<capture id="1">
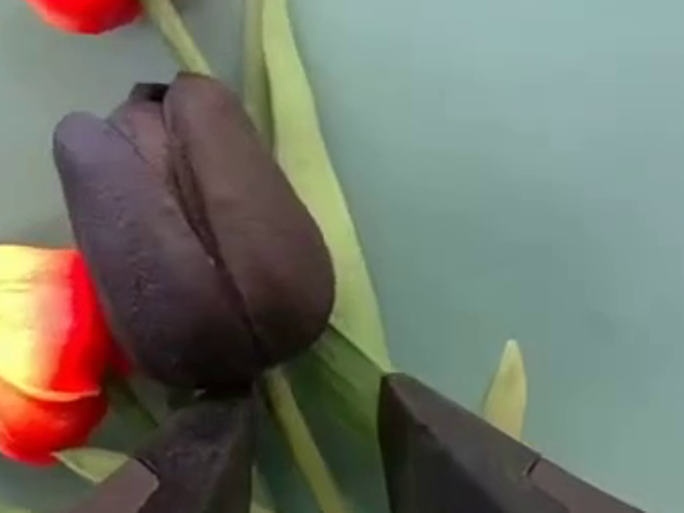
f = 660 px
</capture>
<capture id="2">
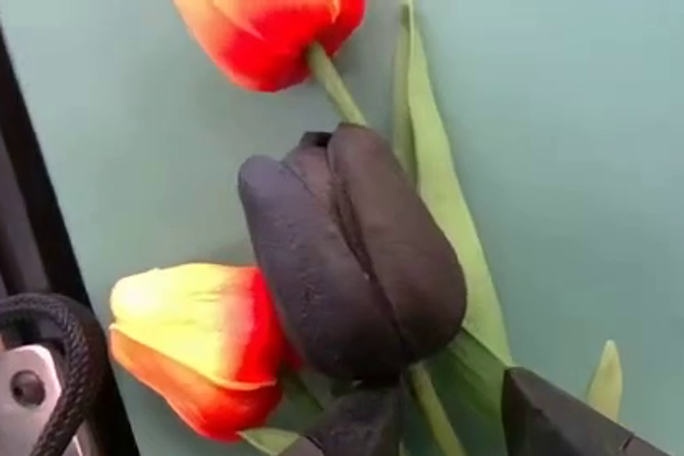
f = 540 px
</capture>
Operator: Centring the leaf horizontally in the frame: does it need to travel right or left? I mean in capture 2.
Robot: left
